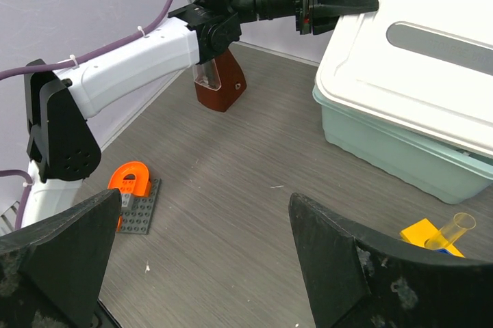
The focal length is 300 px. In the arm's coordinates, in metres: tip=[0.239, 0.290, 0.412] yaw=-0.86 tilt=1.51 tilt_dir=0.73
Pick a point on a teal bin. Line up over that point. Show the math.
Teal bin: at (451, 173)
Where the gripper would land: (275, 319)
Gap right in the picture ≈ 0.273 m
Gap up in the picture ≈ 0.158 m
Picture right, in the arm's axes = (cos(yaw), sin(yaw)) = (cos(-0.86), sin(-0.86)) = (0.652, -0.758)
Picture up, in the arm's axes = (-sin(yaw), cos(yaw)) = (0.758, 0.652)
Move = gap right × picture right + gap up × picture up = 0.273 × (0.652, -0.758) + 0.158 × (0.758, 0.652) = (0.298, -0.104) m
Target = tip + move = (0.239, 0.290) + (0.298, -0.104) = (0.537, 0.186) m
Distance to move = √(0.298² + (-0.104)²) = 0.316 m
Lined up before the move (within 0.02 m)? 0.316 ≥ 0.02, so no
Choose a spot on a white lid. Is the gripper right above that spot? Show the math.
White lid: at (431, 93)
Where the gripper would land: (275, 319)
Gap right in the picture ≈ 0.241 m
Gap up in the picture ≈ 0.217 m
Picture right, in the arm's axes = (cos(yaw), sin(yaw)) = (cos(-0.86), sin(-0.86)) = (0.652, -0.758)
Picture up, in the arm's axes = (-sin(yaw), cos(yaw)) = (0.758, 0.652)
Move = gap right × picture right + gap up × picture up = 0.241 × (0.652, -0.758) + 0.217 × (0.758, 0.652) = (0.322, -0.041) m
Target = tip + move = (0.239, 0.290) + (0.322, -0.041) = (0.561, 0.249) m
Distance to move = √(0.322² + (-0.041)²) = 0.325 m
Lined up (within 0.02 m)? 0.325 ≥ 0.02, so no
